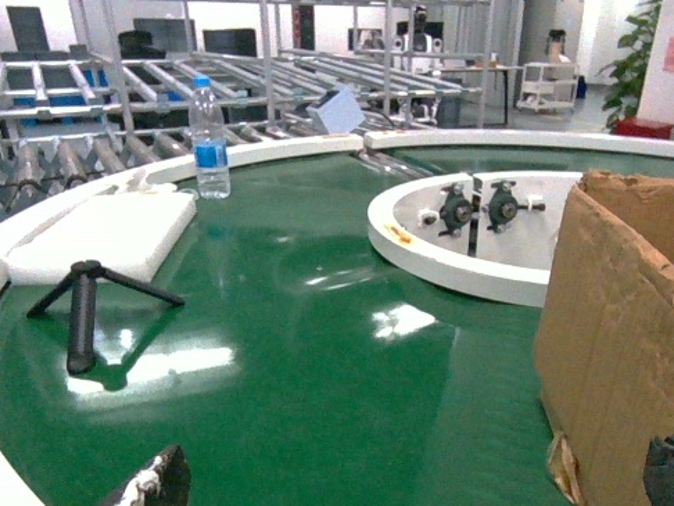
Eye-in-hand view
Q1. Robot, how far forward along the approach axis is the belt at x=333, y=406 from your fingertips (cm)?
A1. 33.4cm

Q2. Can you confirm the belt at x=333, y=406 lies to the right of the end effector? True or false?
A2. False

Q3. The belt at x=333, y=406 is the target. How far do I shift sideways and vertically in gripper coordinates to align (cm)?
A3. 4.7cm left and 24.5cm down

